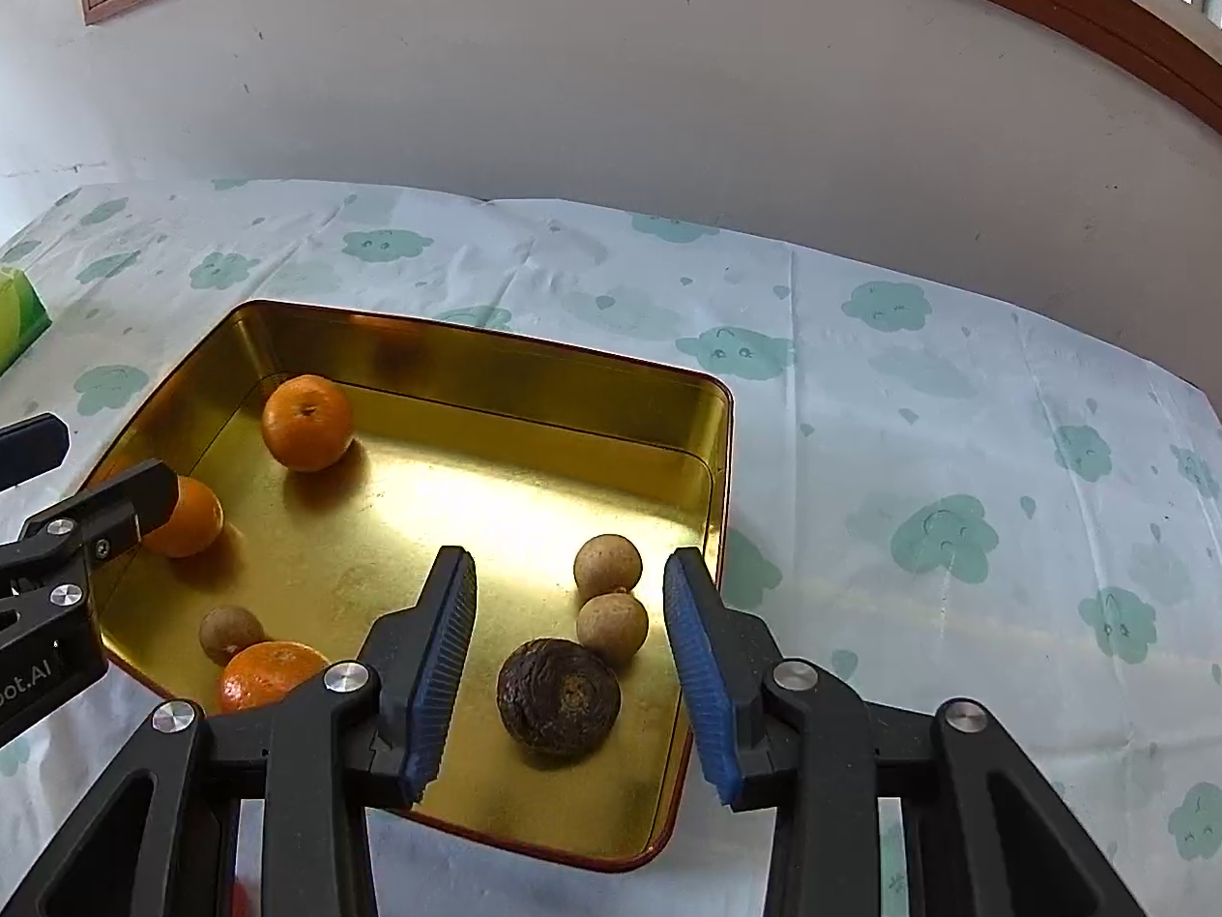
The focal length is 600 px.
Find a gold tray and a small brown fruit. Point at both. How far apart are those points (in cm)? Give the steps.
Gold tray: pixel (499, 446), depth ≈ 26.3 cm
Small brown fruit: pixel (606, 564), depth ≈ 19.8 cm
Gap across the image ≈ 5.7 cm
Depth gap = 26.3 - 19.8 = 6.5 cm
Straight-line distance = sqrt(gap across the image^2 + depth gap^2) = sqrt(5.7^2 + 6.5^2) = 8.6 cm
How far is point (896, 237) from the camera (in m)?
0.471
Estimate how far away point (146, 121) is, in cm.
61.9
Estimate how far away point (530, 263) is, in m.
0.366
